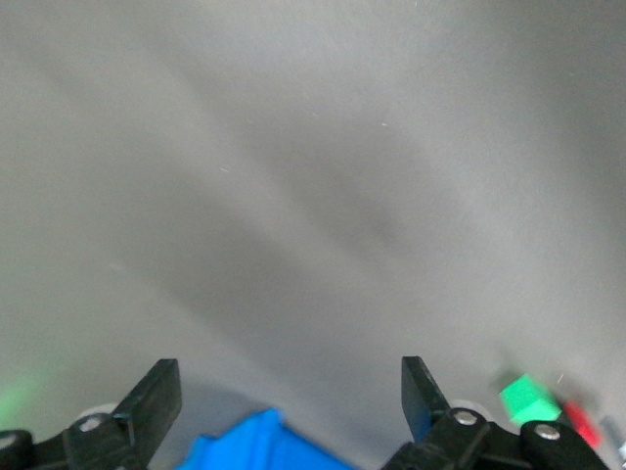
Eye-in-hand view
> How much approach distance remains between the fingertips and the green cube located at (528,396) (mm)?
224 mm.
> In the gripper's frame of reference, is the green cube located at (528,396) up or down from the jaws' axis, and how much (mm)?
Down by 124 mm.
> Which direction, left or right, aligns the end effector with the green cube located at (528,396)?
Right.
